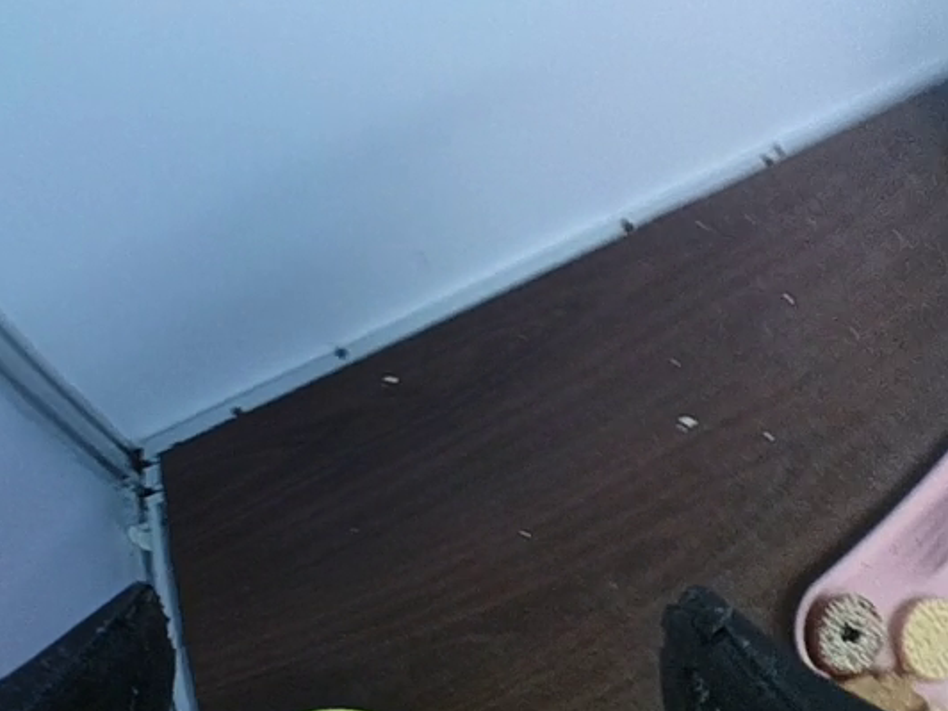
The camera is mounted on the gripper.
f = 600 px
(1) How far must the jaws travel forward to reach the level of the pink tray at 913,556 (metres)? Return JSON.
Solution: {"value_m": 0.11}
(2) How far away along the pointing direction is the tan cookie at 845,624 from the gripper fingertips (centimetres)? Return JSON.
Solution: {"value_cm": 8}
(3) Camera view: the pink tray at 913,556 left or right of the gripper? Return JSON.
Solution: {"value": "right"}
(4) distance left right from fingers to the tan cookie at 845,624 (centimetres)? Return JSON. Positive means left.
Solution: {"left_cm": -22}
